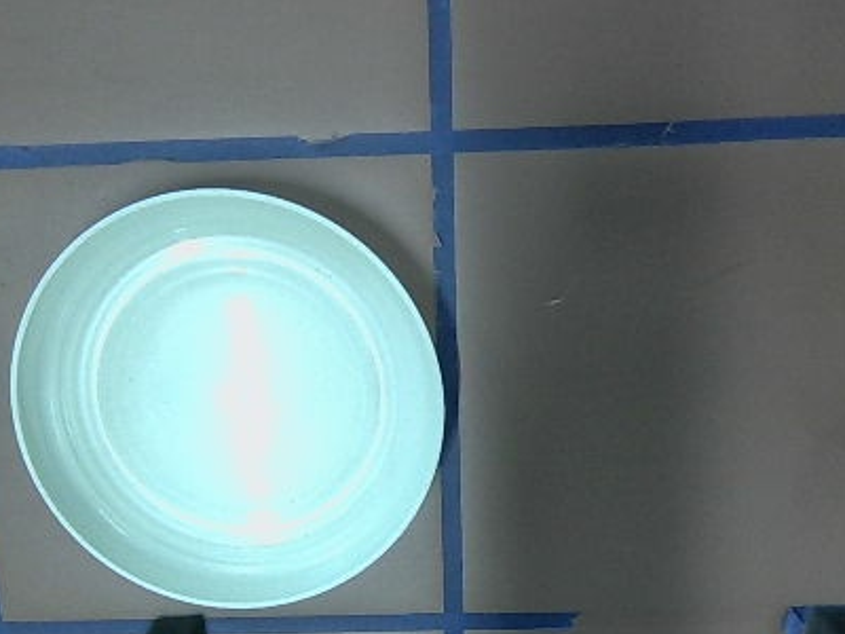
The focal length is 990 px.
Q: What is the depth value of the mint-green plate? Roughly is fine.
A: 469 millimeters
Q: Can I get the width of the mint-green plate? Roughly is fine.
A: 199 millimeters
